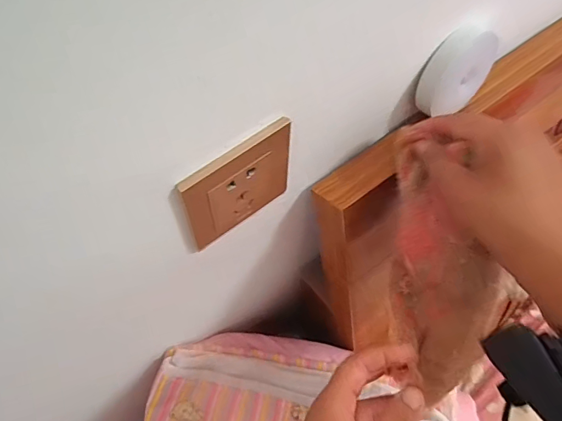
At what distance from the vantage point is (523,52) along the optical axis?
486 millimetres

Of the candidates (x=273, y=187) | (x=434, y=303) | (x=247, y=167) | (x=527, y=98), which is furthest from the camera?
(x=527, y=98)

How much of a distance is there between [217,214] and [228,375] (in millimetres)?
234

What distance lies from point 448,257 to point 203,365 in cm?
26.8

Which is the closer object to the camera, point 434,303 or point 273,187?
point 273,187

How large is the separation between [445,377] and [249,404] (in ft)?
0.678

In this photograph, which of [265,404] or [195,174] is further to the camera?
[265,404]

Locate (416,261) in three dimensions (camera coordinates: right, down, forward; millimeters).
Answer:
(107, 41, 347)

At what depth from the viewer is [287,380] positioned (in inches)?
18.19

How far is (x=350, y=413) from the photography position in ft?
0.910

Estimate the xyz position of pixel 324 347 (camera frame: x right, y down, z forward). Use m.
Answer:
(0.051, 0.166, 0.517)

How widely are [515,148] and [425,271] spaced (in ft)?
0.364

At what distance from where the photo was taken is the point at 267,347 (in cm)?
50.8

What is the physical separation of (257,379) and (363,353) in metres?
0.192

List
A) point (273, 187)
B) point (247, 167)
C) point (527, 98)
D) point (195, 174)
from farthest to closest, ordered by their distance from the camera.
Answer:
point (527, 98)
point (273, 187)
point (247, 167)
point (195, 174)

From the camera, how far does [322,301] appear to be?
0.511 m

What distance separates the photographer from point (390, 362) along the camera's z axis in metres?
0.304

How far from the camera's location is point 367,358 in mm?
301

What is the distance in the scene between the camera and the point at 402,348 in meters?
0.307

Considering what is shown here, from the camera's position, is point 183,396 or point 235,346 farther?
point 235,346

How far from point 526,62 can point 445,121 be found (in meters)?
0.204

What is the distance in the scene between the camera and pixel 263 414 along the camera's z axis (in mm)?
445

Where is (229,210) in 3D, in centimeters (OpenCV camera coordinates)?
(-3.7, 0.0, 30.2)
